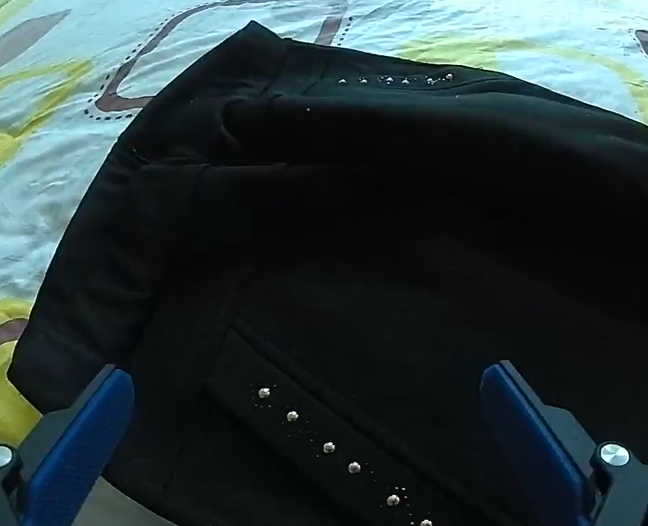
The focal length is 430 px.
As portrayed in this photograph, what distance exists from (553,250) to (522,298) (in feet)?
0.107

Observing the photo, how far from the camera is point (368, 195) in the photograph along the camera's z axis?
0.206 m

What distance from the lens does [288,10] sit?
15.72 inches

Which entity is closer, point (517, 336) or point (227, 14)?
point (517, 336)

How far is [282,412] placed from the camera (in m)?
0.157

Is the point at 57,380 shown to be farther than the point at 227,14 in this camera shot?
No

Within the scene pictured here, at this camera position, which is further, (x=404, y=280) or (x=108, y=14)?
(x=108, y=14)

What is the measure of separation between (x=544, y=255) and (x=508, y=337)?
47mm

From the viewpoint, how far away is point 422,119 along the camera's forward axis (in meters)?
0.205

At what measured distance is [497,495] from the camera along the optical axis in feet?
0.428

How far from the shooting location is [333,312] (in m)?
0.180

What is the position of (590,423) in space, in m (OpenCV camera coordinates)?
(0.111, 0.067, 0.143)

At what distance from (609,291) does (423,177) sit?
0.110 m

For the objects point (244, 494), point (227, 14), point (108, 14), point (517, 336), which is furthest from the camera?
point (108, 14)

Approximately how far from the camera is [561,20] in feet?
1.221

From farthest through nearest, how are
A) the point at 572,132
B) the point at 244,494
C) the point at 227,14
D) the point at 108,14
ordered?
the point at 108,14, the point at 227,14, the point at 572,132, the point at 244,494

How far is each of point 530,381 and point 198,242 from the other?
0.162 m

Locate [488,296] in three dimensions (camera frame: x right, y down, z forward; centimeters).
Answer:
(7.2, 1.5, 17.7)

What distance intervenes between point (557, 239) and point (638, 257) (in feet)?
0.164

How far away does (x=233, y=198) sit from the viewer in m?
0.203

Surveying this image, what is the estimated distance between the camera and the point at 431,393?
0.157 m

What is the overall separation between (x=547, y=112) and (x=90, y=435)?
0.253m

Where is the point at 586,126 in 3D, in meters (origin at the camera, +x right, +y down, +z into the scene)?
(0.152, -0.077, 0.203)
